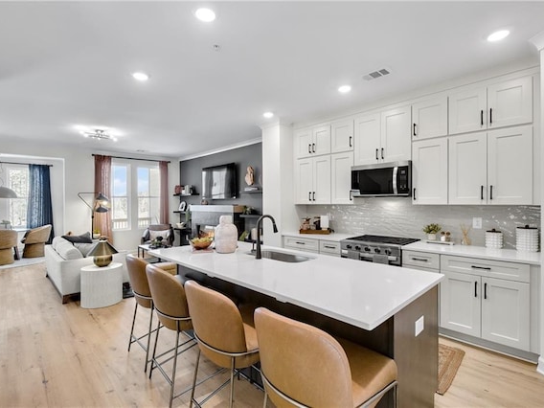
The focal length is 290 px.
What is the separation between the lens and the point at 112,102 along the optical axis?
379cm

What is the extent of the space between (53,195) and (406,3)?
28.2 feet

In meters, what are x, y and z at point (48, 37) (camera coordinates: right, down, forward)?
(-1.74, -1.30, 2.29)

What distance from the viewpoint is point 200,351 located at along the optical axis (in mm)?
1763

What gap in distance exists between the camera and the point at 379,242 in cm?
338

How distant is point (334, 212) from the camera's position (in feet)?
15.0

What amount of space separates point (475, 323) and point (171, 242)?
6773mm

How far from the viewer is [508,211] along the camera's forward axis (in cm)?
298

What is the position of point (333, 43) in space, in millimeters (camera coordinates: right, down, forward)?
(507, -1310, 2357)

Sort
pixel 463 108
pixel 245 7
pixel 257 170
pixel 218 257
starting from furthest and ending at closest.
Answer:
pixel 257 170
pixel 463 108
pixel 218 257
pixel 245 7

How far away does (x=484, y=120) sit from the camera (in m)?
2.84

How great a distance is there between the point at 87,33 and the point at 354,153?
3.10 meters

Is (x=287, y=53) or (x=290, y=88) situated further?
(x=290, y=88)

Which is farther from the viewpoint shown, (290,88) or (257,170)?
(257,170)

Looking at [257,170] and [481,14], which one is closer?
[481,14]

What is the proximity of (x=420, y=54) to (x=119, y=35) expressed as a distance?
8.20 feet

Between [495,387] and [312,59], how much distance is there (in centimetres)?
304

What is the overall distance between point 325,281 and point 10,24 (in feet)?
9.37

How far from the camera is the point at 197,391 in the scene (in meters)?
2.16

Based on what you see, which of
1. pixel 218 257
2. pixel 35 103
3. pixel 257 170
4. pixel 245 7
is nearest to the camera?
pixel 245 7

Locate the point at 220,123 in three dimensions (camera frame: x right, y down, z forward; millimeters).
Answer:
(-840, -1333, 4789)

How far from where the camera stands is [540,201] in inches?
98.8

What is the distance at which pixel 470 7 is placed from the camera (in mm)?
1904
